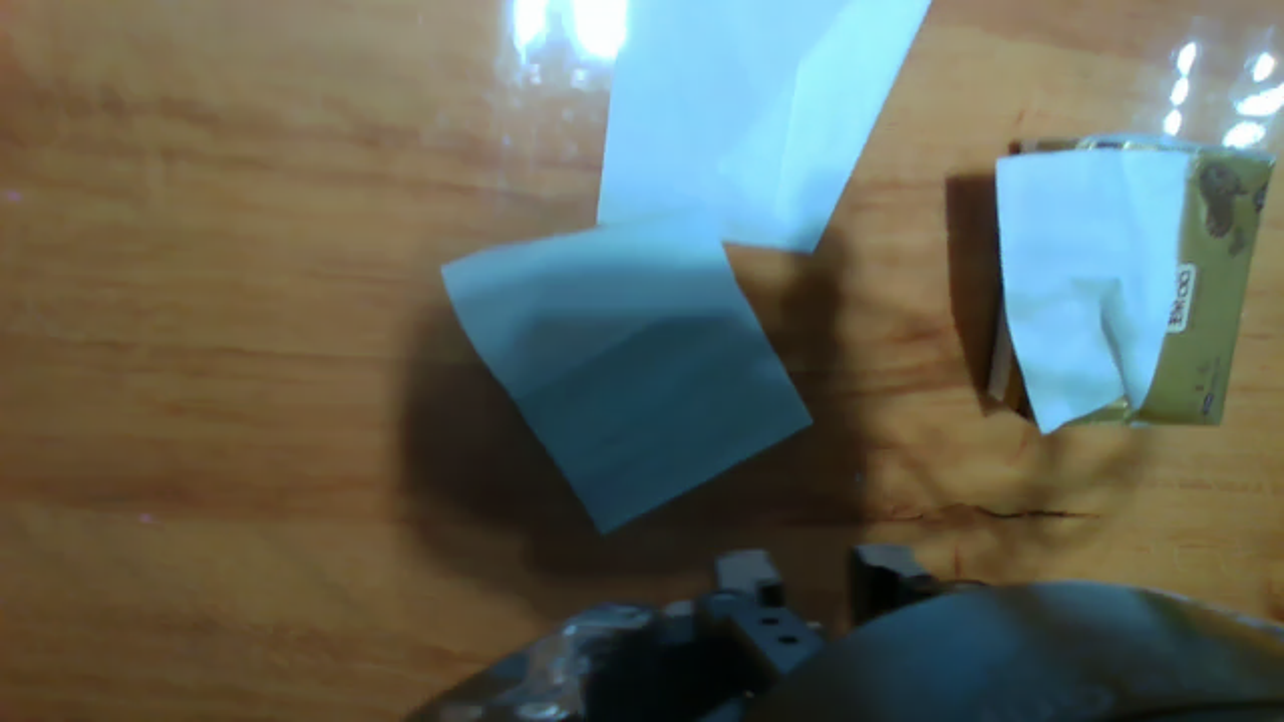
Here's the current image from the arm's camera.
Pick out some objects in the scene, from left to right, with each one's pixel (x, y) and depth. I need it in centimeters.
- white tissue paper: [757, 115], 39.5 cm
- white tissue paper: [1090, 239], 35.4 cm

